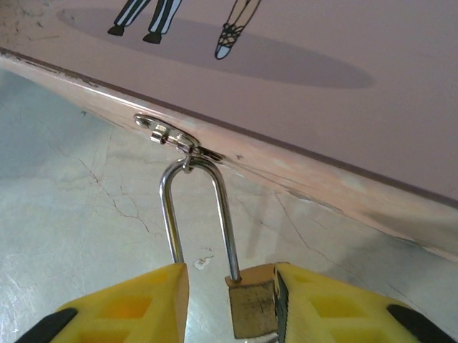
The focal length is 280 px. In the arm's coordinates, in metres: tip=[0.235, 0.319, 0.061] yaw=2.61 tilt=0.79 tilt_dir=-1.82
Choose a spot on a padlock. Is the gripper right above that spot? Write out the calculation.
Padlock: at (252, 311)
Where the gripper would land: (245, 274)
Gap right in the image ≈ 0.001 m
Gap up in the image ≈ -0.014 m
Image right, in the arm's axes = (cos(yaw), sin(yaw)) = (cos(2.61), sin(2.61)) = (-0.862, 0.507)
Image up, in the arm's axes = (-sin(yaw), cos(yaw)) = (-0.507, -0.862)
Move = gap right × image right + gap up × image up = 0.001 × (-0.862, 0.507) + (-0.014) × (-0.507, -0.862) = (0.006, 0.013) m
Target = tip + move = (0.235, 0.319) + (0.006, 0.013) = (0.241, 0.332) m
Length of the move = √(0.006² + 0.013²) = 0.014 m
Lined up (within 0.02 m)? 0.014 < 0.02, so yes
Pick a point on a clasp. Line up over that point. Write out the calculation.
Clasp: at (166, 133)
Where the gripper would land: (245, 274)
Gap right in the image ≈ -0.011 m
Gap up in the image ≈ 0.043 m
Image right, in the arm's axes = (cos(yaw), sin(yaw)) = (cos(2.61), sin(2.61)) = (-0.862, 0.507)
Image up, in the arm's axes = (-sin(yaw), cos(yaw)) = (-0.507, -0.862)
Move = gap right × image right + gap up × image up = -0.011 × (-0.862, 0.507) + 0.043 × (-0.507, -0.862) = (-0.012, -0.043) m
Target = tip + move = (0.235, 0.319) + (-0.012, -0.043) = (0.223, 0.276) m
Length of the move = √((-0.012)² + (-0.043)²) = 0.045 m
Lined up before the move (within 0.02 m)? 0.045 ≥ 0.02, so no
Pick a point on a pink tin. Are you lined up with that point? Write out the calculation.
Pink tin: at (300, 43)
Where the gripper would land: (245, 274)
Gap right in the image ≈ 0.029 m
Gap up in the image ≈ 0.055 m
Image right, in the arm's axes = (cos(yaw), sin(yaw)) = (cos(2.61), sin(2.61)) = (-0.862, 0.507)
Image up, in the arm's axes = (-sin(yaw), cos(yaw)) = (-0.507, -0.862)
Move = gap right × image right + gap up × image up = 0.029 × (-0.862, 0.507) + 0.055 × (-0.507, -0.862) = (-0.053, -0.033) m
Target = tip + move = (0.235, 0.319) + (-0.053, -0.033) = (0.182, 0.286) m
Length of the move = √((-0.053)² + (-0.033)²) = 0.062 m
Lined up (within 0.02 m)? 0.062 ≥ 0.02, so no
